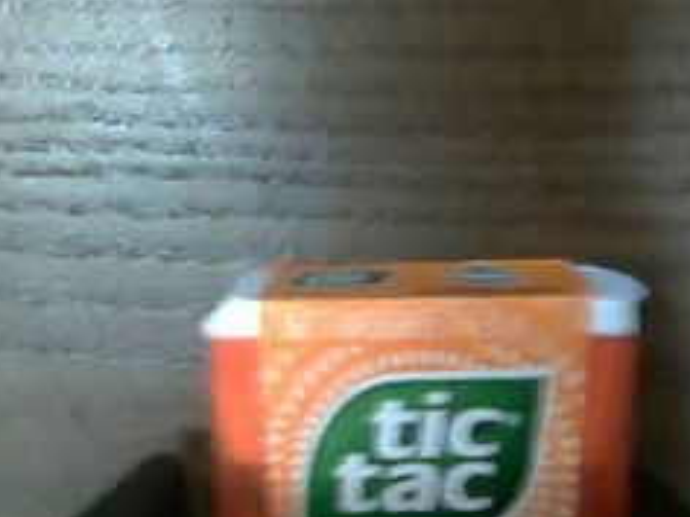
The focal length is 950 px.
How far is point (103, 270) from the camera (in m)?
0.094
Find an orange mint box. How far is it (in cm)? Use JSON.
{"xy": [419, 381], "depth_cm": 7.6}
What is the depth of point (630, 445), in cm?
7.9
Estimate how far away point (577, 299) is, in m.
0.077
